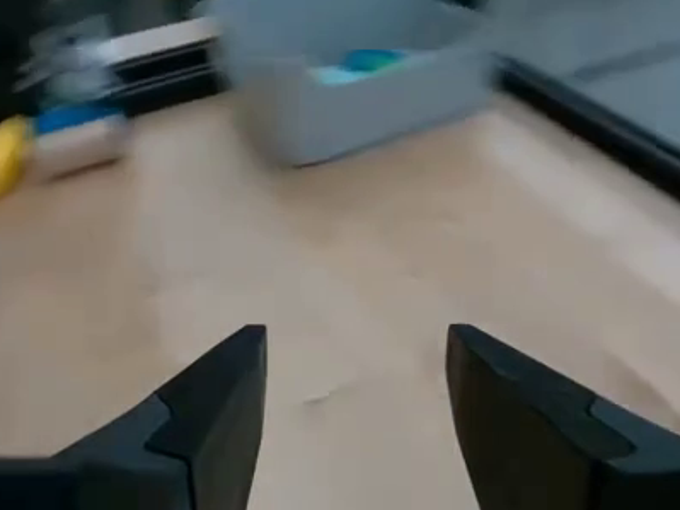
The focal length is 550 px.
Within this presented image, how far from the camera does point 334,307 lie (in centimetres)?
28.7

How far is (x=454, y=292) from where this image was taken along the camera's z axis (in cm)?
29.1

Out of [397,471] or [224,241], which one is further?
[224,241]

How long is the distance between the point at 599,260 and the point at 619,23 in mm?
2885

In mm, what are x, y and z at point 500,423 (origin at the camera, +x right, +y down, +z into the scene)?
(24, 25, 84)

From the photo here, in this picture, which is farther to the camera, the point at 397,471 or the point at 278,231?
the point at 278,231

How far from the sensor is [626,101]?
2.143 m

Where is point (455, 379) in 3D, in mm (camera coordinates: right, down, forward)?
(21, 22, 101)

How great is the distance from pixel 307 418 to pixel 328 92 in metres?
0.201

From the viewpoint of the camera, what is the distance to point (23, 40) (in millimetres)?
377

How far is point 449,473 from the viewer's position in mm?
221

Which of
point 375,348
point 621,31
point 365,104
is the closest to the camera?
point 375,348

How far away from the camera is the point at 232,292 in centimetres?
29.8

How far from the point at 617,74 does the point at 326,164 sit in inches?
91.91

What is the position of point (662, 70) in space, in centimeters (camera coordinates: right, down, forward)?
(130.8, -75.0, 230.9)

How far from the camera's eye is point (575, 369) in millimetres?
254

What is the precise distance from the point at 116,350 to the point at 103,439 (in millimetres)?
228

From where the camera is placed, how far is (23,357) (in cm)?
27.2

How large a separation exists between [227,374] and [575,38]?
2909 mm

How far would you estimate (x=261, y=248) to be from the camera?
1.058ft

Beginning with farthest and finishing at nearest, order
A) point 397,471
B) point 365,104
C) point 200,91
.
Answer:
1. point 200,91
2. point 365,104
3. point 397,471

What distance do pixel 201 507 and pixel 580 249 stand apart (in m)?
0.287

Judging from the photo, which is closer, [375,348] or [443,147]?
[375,348]
